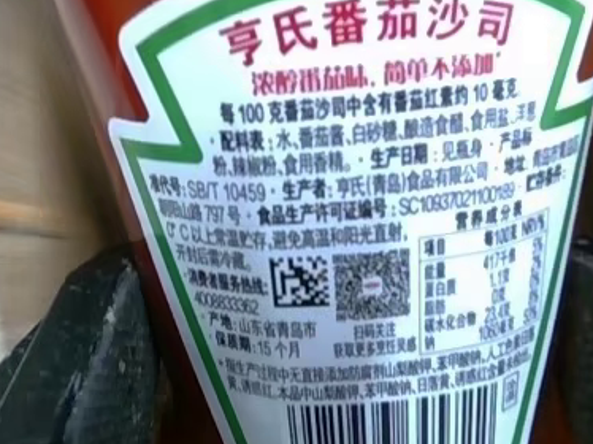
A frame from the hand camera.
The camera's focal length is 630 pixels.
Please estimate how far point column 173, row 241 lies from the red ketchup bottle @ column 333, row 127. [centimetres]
2
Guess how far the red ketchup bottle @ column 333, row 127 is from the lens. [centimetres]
6
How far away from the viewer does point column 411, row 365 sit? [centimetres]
7
